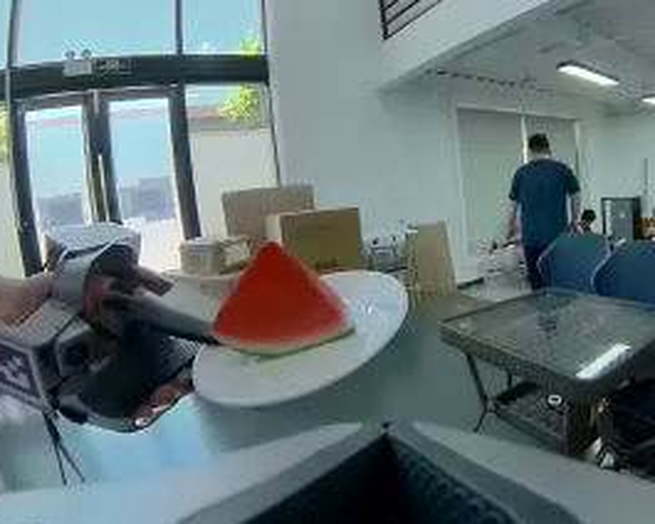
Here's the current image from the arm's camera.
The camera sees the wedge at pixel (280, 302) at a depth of 24 centimetres.
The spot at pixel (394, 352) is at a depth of 264 centimetres.
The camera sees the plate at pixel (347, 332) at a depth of 24 centimetres.
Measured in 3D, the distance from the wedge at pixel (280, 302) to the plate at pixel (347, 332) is 5 centimetres.
